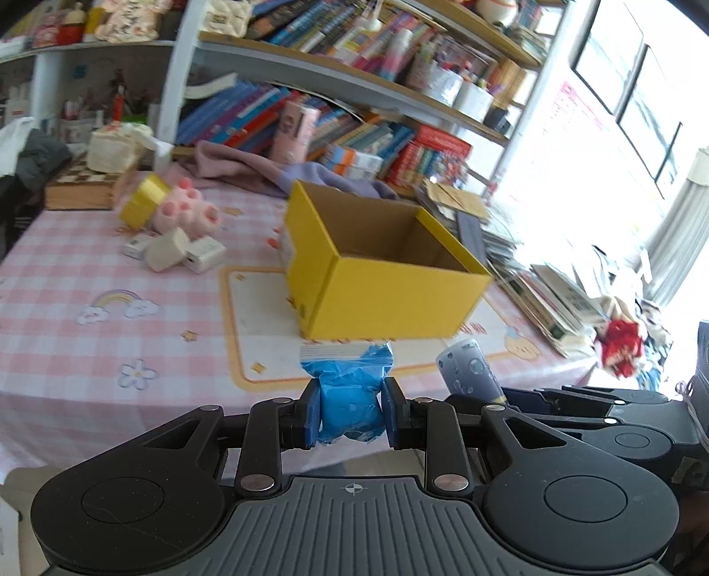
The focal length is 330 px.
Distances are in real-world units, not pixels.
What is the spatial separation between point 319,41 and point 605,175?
1.915m

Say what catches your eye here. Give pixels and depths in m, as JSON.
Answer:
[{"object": "blue zip bag", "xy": [347, 390], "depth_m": 0.134}]

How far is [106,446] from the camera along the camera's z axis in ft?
0.822

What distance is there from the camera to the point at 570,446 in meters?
0.064

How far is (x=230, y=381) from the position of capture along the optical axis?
30.6cm

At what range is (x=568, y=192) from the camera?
5.019 feet

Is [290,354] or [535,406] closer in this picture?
[535,406]

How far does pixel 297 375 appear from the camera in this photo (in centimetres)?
34.5

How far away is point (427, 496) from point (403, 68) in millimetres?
959

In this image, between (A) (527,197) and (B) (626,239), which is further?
(B) (626,239)

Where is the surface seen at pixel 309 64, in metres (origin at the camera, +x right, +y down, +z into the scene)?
(-0.112, -0.586, 0.643)

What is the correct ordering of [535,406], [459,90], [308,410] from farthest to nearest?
[459,90]
[535,406]
[308,410]

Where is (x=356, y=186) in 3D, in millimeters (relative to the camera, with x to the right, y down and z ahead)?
(0, -292, 774)

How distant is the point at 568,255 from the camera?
60.14 inches

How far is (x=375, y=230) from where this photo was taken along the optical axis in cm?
57.8

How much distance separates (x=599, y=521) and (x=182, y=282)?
1.457ft

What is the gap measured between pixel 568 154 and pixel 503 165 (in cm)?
86.1

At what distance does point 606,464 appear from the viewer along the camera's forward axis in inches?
2.12
